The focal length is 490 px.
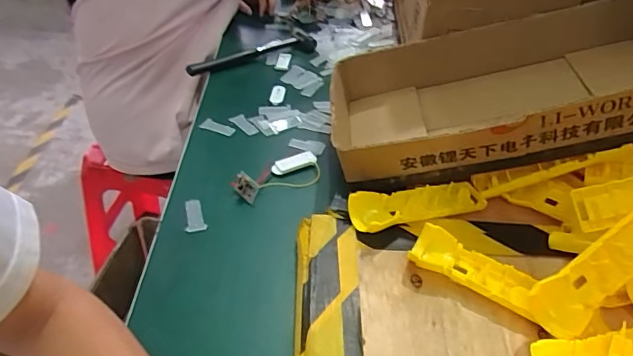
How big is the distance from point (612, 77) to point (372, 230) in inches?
16.30

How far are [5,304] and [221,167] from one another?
1.057 ft

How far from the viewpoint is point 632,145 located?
531mm

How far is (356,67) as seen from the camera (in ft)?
2.339

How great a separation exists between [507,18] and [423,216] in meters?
0.316

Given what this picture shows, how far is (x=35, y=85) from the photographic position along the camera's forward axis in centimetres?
221.9

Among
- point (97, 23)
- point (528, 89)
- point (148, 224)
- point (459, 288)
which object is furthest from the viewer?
point (97, 23)

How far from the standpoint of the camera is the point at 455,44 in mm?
686

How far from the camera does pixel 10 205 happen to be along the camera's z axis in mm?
351

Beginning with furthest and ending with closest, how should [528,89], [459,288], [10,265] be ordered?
[528,89]
[459,288]
[10,265]

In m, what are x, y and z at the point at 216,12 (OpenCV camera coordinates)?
(-0.186, -0.306, 0.905)

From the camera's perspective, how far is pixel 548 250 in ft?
1.729

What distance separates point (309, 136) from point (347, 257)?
0.771 feet

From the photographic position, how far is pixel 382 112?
0.698 meters

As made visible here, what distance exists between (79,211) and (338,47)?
132.7 cm

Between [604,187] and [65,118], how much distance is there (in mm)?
2022

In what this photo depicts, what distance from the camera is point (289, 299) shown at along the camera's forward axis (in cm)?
48.4

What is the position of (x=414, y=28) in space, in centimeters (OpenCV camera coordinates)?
(14.7, -22.3, 72.9)

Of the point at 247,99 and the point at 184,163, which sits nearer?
the point at 184,163

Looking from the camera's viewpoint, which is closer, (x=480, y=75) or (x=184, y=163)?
(x=184, y=163)

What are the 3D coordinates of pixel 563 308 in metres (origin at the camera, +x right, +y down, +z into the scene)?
(0.220, 0.116, 0.434)

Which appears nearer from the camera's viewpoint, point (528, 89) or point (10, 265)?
point (10, 265)

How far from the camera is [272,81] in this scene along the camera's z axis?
0.807 meters
